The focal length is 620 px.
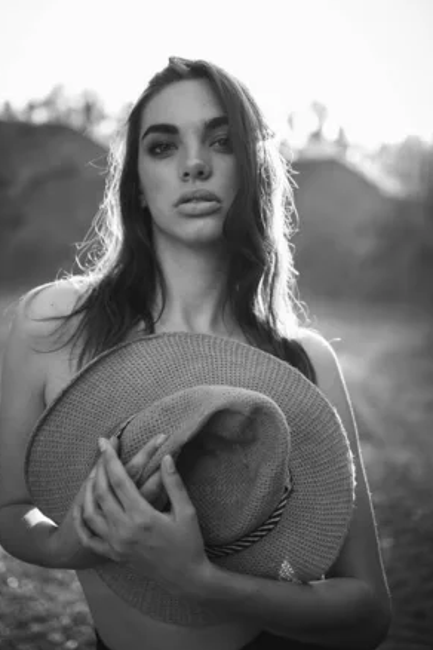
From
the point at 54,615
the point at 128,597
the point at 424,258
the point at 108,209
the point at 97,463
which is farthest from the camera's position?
the point at 424,258

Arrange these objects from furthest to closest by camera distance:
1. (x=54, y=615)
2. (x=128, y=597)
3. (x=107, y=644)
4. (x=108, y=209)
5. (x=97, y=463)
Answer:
(x=54, y=615) > (x=108, y=209) > (x=107, y=644) > (x=128, y=597) > (x=97, y=463)

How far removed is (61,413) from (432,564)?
3.47 meters

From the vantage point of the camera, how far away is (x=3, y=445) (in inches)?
62.5

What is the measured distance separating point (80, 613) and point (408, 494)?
290cm

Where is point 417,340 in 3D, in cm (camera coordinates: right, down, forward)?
(401, 30, 1248)

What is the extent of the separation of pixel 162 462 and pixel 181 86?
1180 mm

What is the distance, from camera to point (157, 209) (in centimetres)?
173

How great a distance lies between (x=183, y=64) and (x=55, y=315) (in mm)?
809

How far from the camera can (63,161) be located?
17.0m

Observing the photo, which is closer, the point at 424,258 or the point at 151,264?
the point at 151,264

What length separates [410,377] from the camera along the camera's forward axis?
9.40 meters

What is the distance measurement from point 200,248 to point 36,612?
2481 mm

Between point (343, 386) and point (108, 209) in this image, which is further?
point (108, 209)

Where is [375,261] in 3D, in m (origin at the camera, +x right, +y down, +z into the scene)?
(4.37, -1.74, 17.07)

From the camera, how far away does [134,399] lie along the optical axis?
3.97ft

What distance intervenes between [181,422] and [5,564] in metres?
3.22

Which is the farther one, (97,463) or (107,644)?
(107,644)

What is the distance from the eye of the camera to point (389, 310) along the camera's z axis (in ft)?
52.9

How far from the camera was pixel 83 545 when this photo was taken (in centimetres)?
117

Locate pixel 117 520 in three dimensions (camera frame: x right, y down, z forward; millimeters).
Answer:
(-171, 337, 1070)

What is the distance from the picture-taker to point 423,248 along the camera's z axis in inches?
627

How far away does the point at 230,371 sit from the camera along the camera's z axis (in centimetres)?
122
